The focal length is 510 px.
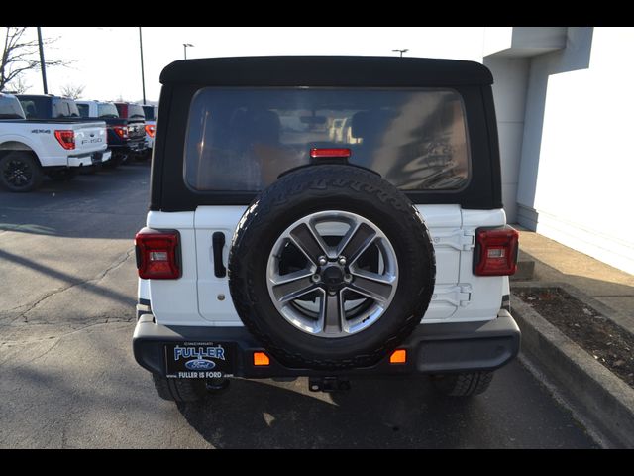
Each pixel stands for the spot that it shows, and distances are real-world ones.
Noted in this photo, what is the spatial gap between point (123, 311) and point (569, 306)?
408cm

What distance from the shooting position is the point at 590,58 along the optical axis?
6.07 m

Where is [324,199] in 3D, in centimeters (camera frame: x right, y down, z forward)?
(3, -16, 215)

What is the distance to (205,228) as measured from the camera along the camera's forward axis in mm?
2475

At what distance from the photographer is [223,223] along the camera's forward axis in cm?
246

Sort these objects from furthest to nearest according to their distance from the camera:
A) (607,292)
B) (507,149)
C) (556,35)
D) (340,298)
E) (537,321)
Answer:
1. (507,149)
2. (556,35)
3. (607,292)
4. (537,321)
5. (340,298)

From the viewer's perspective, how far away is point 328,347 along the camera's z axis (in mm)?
2266

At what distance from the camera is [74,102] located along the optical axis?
1377cm

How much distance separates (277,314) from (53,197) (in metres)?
10.6

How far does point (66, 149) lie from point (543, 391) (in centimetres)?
1067

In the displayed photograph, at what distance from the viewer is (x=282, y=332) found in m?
2.25

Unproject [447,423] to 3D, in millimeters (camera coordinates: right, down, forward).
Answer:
(777, 1108, 3049)

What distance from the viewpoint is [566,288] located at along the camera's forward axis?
4.79 meters

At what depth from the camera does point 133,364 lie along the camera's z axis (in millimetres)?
3814

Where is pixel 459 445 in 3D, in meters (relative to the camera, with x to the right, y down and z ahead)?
(0.79, 1.15, 2.84)

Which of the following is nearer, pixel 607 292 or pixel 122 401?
pixel 122 401

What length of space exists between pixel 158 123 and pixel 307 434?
1886 mm

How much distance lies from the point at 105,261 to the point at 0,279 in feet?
3.84

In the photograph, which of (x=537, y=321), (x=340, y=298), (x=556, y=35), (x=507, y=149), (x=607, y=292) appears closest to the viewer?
(x=340, y=298)

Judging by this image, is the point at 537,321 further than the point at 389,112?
Yes

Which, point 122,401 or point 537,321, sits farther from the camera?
point 537,321

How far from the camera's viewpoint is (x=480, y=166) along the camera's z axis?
8.41 feet

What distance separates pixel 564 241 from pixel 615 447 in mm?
4401
